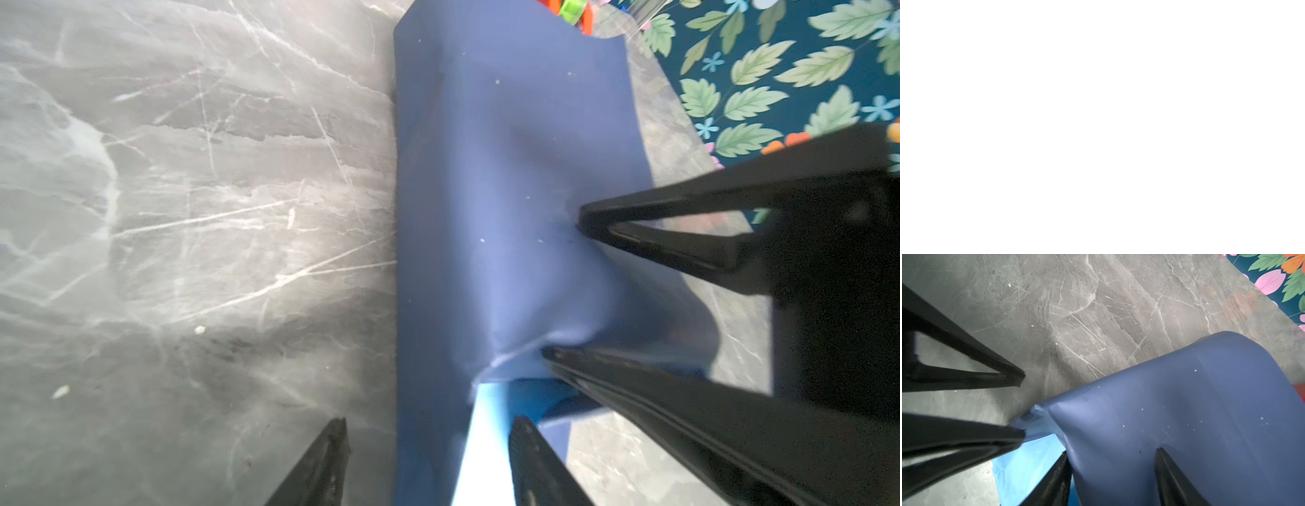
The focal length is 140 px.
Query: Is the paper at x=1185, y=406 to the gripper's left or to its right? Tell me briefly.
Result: Right for the paper at x=1185, y=406.
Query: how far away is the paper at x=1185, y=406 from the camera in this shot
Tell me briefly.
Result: Roughly 107 millimeters.
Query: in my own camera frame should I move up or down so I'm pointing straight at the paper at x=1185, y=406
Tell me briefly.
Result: I'd say up.
